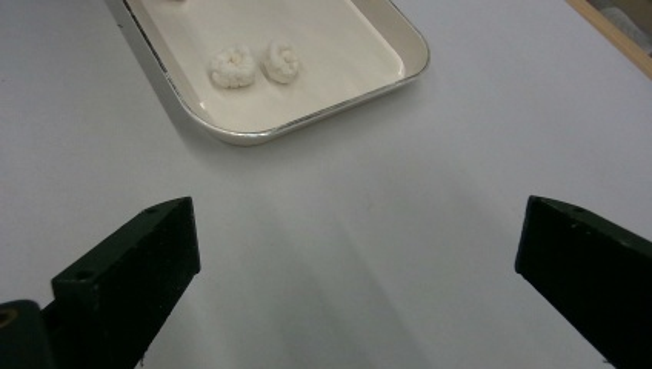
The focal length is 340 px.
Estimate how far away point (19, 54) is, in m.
0.156
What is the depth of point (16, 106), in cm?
14.4
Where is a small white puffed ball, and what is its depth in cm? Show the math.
Location: (231, 63)
Edge pixels: (209, 66), (254, 66)
Span in the image = 254 - 209 = 45 px
Actual span ≈ 2.2 cm
Distance from the camera = focal length × actual span / span in the image = 340 × 2.2 / 45 = 16.6 cm
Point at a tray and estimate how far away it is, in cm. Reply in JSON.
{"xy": [360, 48], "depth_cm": 21.3}
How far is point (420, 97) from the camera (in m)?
0.210
